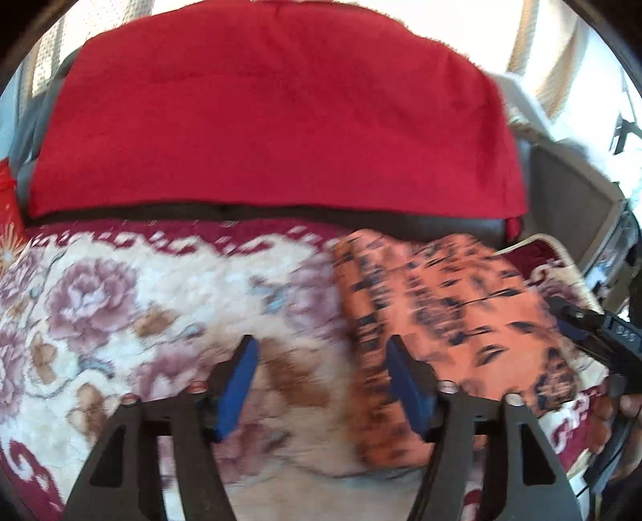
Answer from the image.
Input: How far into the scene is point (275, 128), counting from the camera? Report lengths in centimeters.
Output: Roughly 31 cm
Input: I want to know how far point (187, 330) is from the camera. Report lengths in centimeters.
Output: Roughly 19 cm
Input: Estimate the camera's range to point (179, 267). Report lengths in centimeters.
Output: Roughly 24 cm
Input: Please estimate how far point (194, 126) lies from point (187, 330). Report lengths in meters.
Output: Roughly 0.29 m
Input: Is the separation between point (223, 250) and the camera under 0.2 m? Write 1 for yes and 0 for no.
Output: 0
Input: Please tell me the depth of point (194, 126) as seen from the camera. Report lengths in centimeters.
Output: Roughly 28 cm
